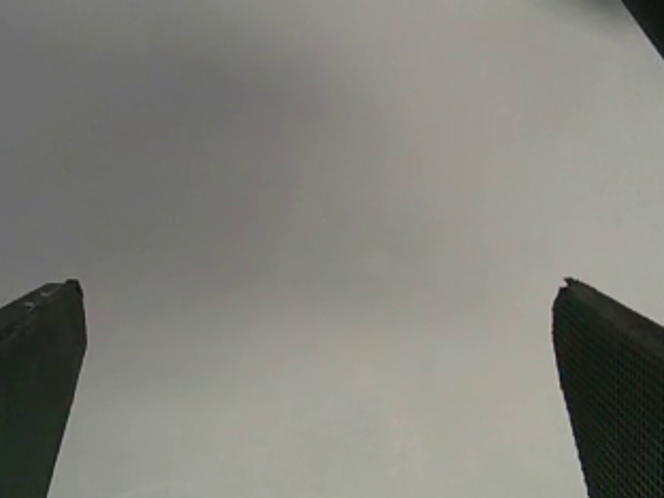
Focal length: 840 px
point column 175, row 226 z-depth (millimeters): 195
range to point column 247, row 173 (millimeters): 203
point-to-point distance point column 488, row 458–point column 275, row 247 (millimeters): 86
